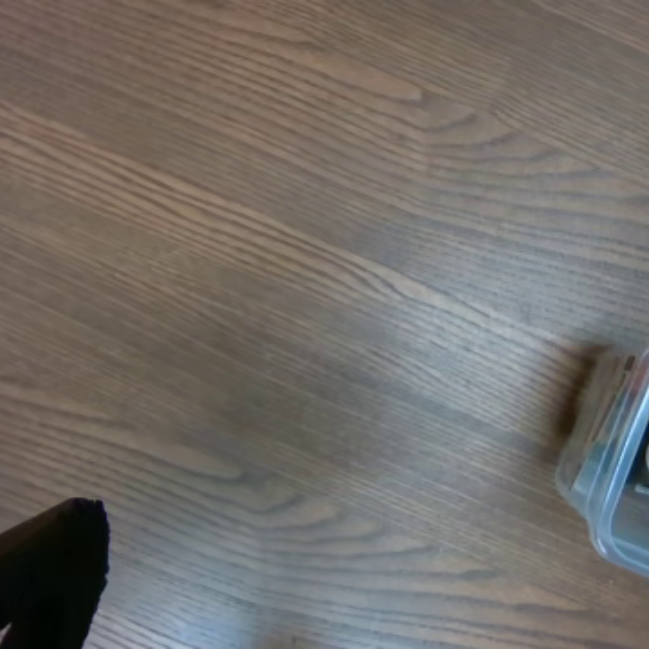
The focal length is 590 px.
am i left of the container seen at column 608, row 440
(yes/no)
Yes
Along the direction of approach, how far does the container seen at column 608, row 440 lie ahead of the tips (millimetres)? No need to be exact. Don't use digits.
One hundred eighty-seven millimetres
